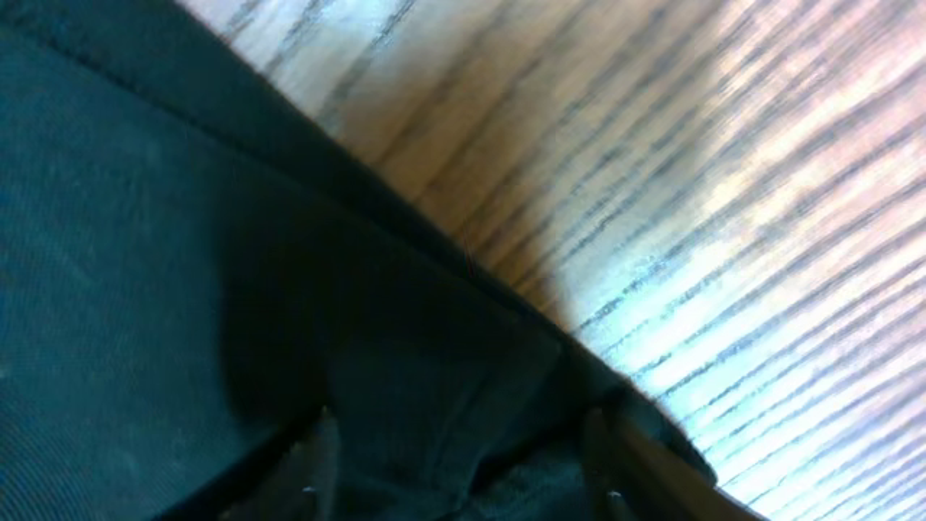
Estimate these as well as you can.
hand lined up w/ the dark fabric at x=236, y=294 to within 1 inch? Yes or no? no
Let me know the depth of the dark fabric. 3.4 inches
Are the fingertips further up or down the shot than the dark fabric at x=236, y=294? down
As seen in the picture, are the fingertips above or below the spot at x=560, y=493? above
